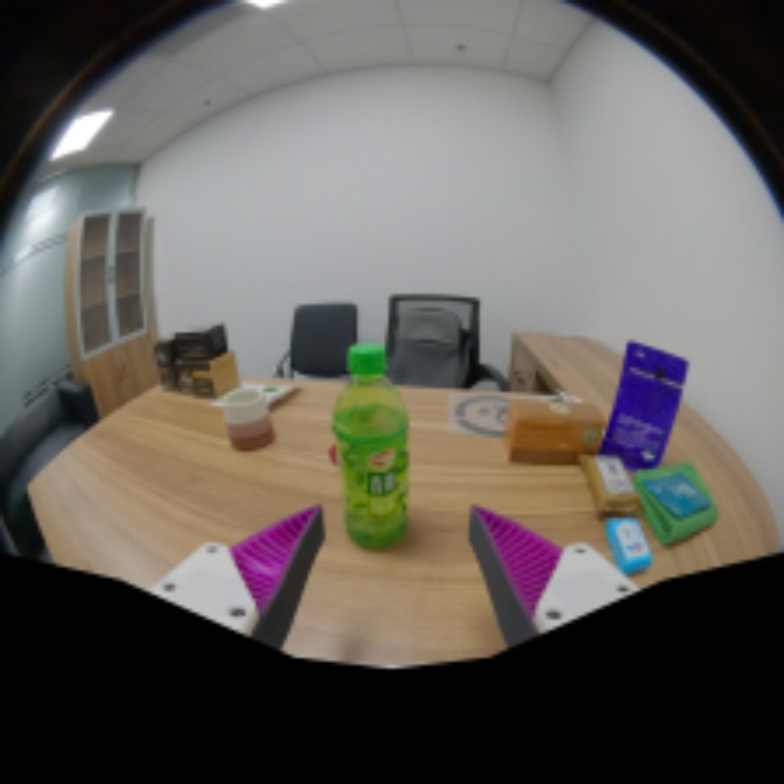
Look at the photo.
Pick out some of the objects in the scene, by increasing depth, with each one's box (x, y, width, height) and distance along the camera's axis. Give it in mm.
green plastic bottle: [332, 343, 78, 207], 232 mm
purple pouch: [598, 343, 92, 126], 337 mm
brown tissue box: [504, 396, 102, 70], 394 mm
white and brown cup: [220, 388, 56, 64], 429 mm
black box: [175, 326, 53, 34], 592 mm
brown tissue box: [175, 350, 67, 49], 609 mm
black box: [154, 336, 21, 32], 624 mm
black box: [158, 368, 20, 24], 659 mm
black office chair: [385, 294, 126, 98], 1245 mm
black office chair: [273, 301, 84, 77], 1560 mm

